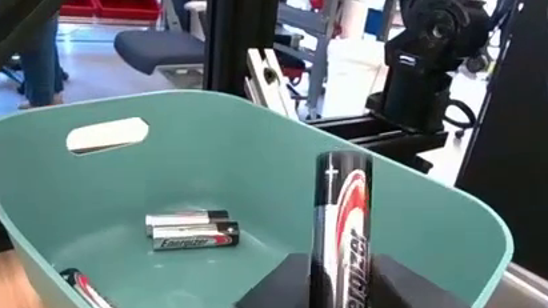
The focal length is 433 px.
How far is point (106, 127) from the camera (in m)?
0.244
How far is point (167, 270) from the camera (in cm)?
23.2
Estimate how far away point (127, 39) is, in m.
1.887
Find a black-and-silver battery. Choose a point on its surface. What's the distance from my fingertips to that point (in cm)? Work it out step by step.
Where the fingertips would meet: pixel (339, 274), depth ≈ 11.0 cm
Black-and-silver battery: pixel (344, 262), depth ≈ 9.6 cm
Forward = object depth - fingertip depth = 9.6 - 11.0 = -1.4 cm
Right of the fingertips ≈ 0.0 cm
Down from the fingertips ≈ -0.5 cm
Total distance = √(forward² + right² + down²) = √((-1.4)² + 0.0² + (-0.5)²) = 1.5 cm
